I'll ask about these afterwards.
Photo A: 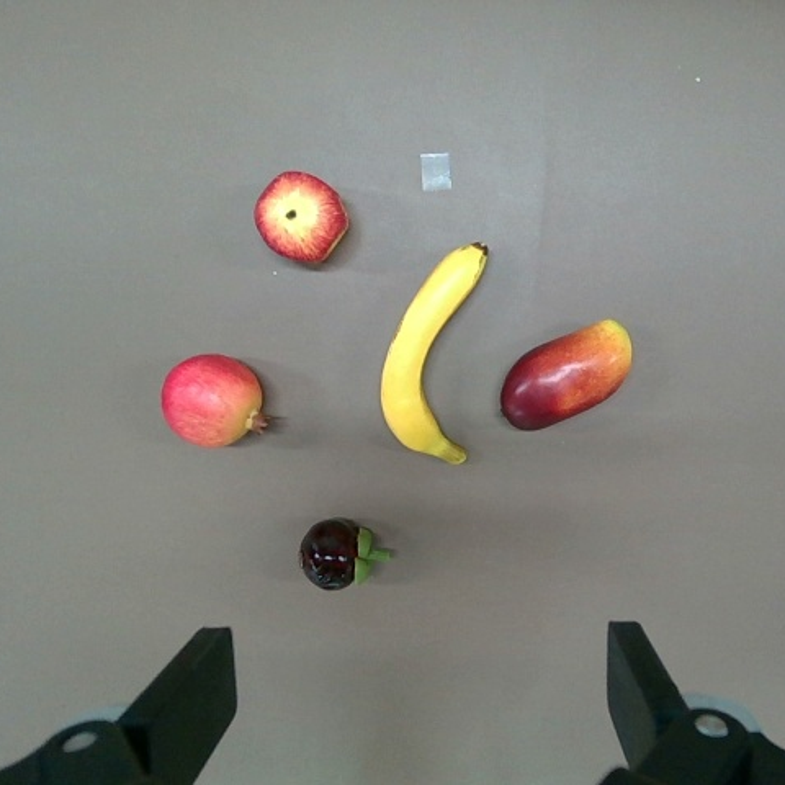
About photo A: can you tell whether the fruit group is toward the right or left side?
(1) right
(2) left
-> (2)
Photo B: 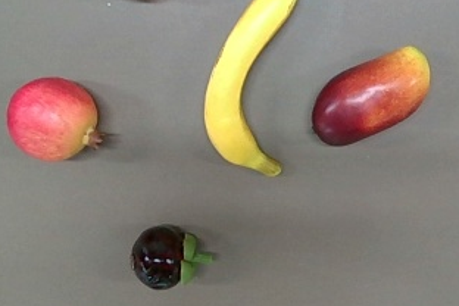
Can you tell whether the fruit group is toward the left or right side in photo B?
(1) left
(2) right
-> (1)
